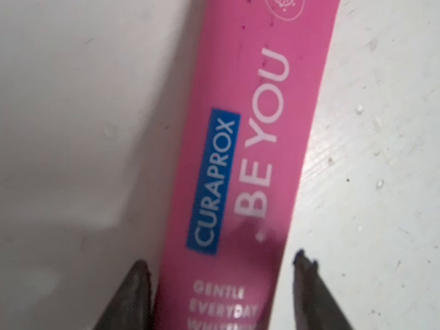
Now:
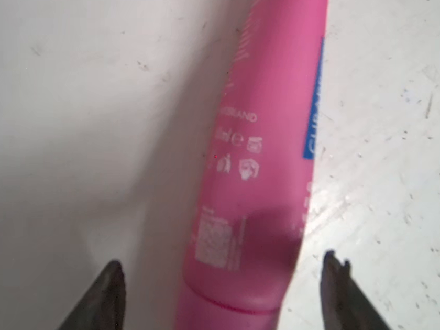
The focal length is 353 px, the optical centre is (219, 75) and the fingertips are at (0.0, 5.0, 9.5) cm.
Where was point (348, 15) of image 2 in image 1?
[433, 123]
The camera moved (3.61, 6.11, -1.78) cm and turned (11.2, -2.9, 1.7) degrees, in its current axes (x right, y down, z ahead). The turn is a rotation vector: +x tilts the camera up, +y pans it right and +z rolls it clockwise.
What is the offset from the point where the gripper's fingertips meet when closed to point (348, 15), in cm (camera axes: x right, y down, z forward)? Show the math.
Same point in image 1: (433, 123)
Lens distortion: small
Without the rotation = (433, 123) rotated by (-11.2, 2.9, -1.7) degrees = (472, 192)
Shift in y = 192 - 15 = 177 px
Pixels from centre = 192 - 75 = 117 px
Depth = (focal length × move down - pixels from centre × move ahead) / shift = (353 × 6.11 - 117 × (-1.78)) / 177 = (2156.83 - (-208.26)) / 177 = 2365.09 / 177 = 13.4 cm
Right of the camera ≈ 4.9 cm
Down from the camera ≈ -2.1 cm
Offset = (right, down, depth) - fingertips = (4.9, -2.1, 13.4) - (0.0, 5.0, 9.5) = (4.9, -7.1, 3.9) cm
Between the fingers? no
